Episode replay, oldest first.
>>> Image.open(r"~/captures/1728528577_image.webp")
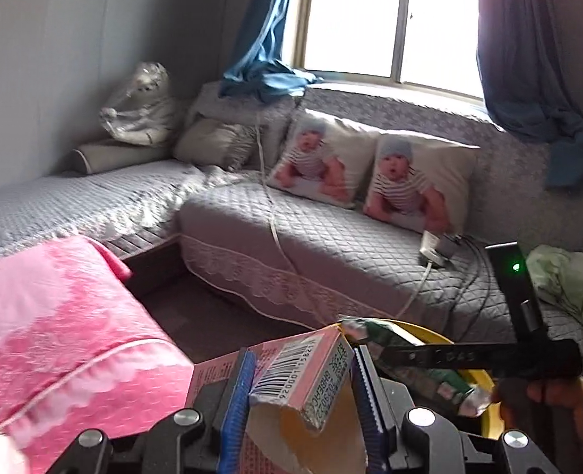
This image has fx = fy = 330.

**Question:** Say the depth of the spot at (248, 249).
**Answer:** Roughly 99.2 centimetres.

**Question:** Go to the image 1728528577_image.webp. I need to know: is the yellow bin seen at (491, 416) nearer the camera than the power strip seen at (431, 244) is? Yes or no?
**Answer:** Yes.

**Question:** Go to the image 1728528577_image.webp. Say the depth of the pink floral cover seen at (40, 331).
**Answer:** Roughly 29.9 centimetres.

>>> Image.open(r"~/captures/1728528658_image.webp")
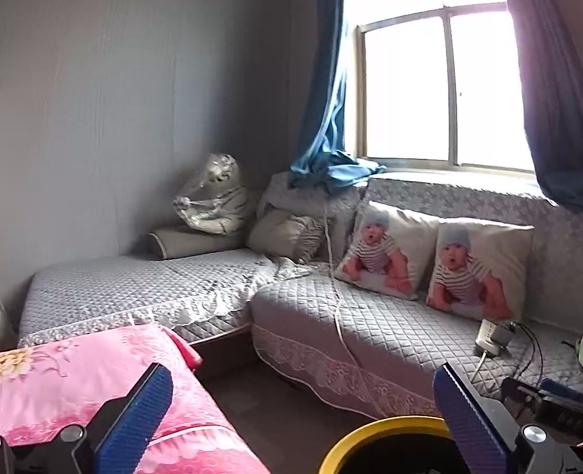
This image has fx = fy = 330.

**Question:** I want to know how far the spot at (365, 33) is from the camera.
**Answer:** Roughly 203.0 centimetres.

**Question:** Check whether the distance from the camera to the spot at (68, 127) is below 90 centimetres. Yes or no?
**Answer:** No.

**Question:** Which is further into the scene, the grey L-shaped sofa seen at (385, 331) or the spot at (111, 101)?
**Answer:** The spot at (111, 101).

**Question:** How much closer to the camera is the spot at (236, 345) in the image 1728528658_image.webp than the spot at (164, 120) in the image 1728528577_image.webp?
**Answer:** 48.5 centimetres.

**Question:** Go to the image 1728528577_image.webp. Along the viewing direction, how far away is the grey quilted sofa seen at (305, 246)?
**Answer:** Roughly 88.0 centimetres.

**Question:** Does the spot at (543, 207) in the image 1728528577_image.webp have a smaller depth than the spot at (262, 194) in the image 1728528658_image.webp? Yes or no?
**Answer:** Yes.

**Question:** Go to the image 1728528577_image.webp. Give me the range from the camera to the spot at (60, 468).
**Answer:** Roughly 4.3 centimetres.

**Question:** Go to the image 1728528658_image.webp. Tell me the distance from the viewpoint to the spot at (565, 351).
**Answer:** Roughly 69.2 centimetres.

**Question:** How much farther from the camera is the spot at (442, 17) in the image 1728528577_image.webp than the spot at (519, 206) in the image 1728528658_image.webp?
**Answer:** 28.8 centimetres.

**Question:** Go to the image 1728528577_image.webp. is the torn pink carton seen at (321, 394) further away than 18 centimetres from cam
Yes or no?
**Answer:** No.

